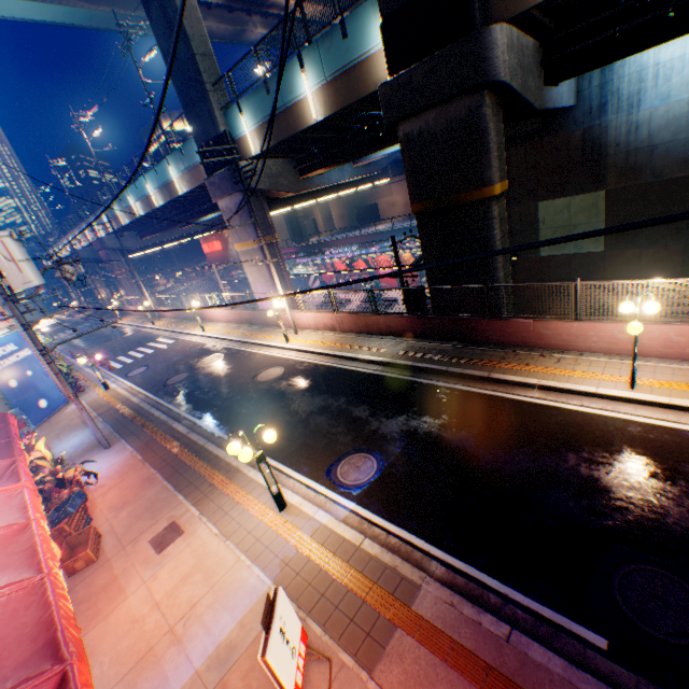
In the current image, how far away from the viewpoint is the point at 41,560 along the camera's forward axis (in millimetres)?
3805

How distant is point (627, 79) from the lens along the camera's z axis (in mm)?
14805

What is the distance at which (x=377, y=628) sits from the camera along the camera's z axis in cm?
538

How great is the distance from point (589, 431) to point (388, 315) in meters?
8.51

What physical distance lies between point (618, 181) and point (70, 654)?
2297 cm

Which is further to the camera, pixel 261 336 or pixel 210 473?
pixel 261 336

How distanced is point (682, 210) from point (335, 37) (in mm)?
16764

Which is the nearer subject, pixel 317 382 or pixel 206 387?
pixel 317 382

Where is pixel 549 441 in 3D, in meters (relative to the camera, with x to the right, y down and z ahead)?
(4.78, 2.27, 8.02)

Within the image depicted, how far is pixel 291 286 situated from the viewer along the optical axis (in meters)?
22.6

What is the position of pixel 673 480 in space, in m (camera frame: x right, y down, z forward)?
(6.15, 2.55, 6.45)

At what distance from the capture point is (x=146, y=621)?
647 cm

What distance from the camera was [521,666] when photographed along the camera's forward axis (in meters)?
4.55

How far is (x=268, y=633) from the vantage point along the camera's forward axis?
164 inches

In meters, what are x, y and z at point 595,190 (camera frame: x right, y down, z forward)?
(12.52, -7.69, 17.16)

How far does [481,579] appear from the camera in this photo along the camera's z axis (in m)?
5.80

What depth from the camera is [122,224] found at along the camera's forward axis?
36.5 m

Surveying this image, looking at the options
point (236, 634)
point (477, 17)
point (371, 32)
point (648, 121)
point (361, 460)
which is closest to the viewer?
point (236, 634)

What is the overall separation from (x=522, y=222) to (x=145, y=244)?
144ft

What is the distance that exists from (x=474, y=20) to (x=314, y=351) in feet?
41.2

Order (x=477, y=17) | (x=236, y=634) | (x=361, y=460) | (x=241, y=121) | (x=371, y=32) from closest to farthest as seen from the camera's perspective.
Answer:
1. (x=236, y=634)
2. (x=361, y=460)
3. (x=477, y=17)
4. (x=371, y=32)
5. (x=241, y=121)

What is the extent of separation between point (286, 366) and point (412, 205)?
8772 mm
